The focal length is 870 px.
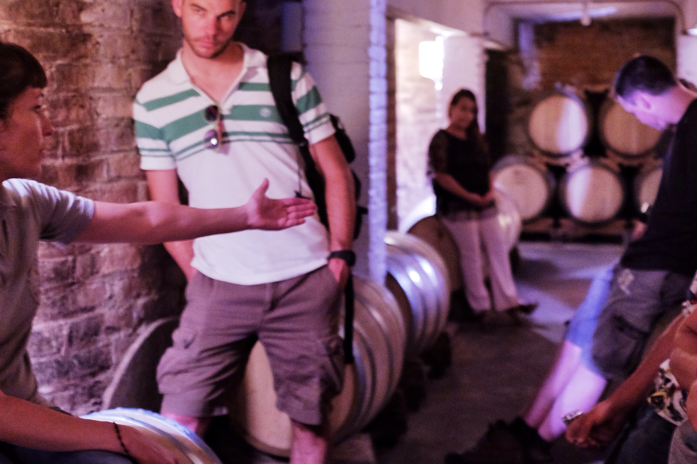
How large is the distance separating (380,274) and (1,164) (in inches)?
106

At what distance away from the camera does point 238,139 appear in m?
2.80

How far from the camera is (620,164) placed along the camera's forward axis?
9.20 meters

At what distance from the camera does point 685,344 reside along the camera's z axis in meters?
1.58

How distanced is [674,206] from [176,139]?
64.5 inches

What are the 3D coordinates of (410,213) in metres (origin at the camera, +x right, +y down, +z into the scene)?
(0.59, -0.18, 8.23)

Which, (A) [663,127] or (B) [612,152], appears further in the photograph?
(B) [612,152]

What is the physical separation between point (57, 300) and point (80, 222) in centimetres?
92

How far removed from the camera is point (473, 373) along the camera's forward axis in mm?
5127

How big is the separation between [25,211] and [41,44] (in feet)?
3.63

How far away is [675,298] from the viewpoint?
2.86 metres

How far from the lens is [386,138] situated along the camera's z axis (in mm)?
5005

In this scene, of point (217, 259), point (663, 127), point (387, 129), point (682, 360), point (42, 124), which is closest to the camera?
point (682, 360)

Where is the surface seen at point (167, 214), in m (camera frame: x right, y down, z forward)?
(-0.47, -0.04, 2.32)

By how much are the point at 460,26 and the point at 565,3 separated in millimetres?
1700

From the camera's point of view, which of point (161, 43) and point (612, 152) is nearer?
point (161, 43)

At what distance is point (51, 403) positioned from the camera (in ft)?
8.69

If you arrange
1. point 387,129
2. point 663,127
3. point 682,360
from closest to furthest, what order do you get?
1. point 682,360
2. point 663,127
3. point 387,129

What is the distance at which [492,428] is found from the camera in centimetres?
360

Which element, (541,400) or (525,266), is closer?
(541,400)

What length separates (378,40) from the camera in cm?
471

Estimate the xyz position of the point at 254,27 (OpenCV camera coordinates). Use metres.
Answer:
(-0.48, -1.06, 4.63)

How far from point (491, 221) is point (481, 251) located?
10.0 inches
